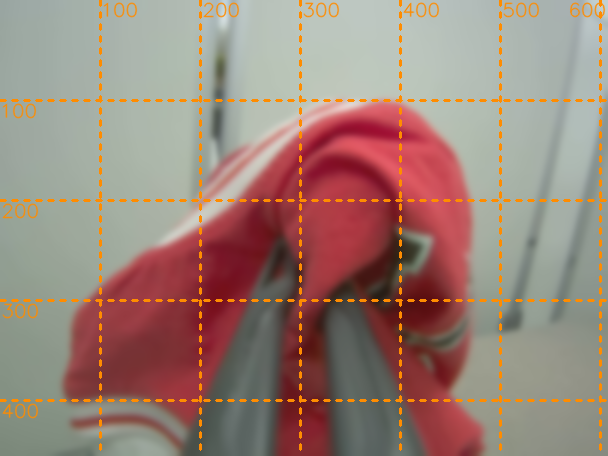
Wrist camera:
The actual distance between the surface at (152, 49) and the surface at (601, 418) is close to 83.2 cm.
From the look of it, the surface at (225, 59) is 53.8 cm from the camera.
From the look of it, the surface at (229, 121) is 57.1 cm from the camera.
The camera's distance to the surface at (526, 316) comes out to 106.9 cm.
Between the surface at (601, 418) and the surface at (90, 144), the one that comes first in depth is the surface at (601, 418).
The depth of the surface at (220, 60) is 53.6 cm.
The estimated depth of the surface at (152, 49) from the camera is 48.8 cm.
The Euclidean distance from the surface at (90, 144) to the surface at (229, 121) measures 22.6 cm.
